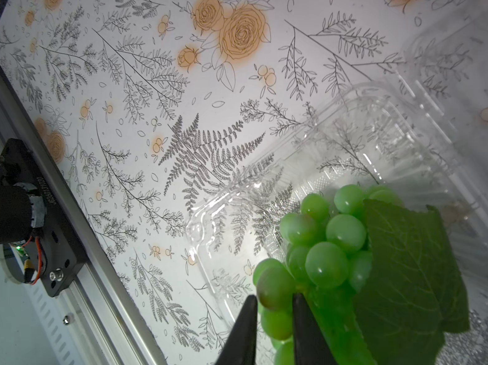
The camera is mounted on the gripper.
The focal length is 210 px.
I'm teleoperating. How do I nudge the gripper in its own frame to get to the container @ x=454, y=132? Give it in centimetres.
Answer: 11.0cm right, 5.9cm up and 6.6cm forward.
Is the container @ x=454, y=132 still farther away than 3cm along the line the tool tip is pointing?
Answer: Yes.
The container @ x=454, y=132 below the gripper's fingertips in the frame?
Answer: No.
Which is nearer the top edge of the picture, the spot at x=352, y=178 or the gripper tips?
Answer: The spot at x=352, y=178.
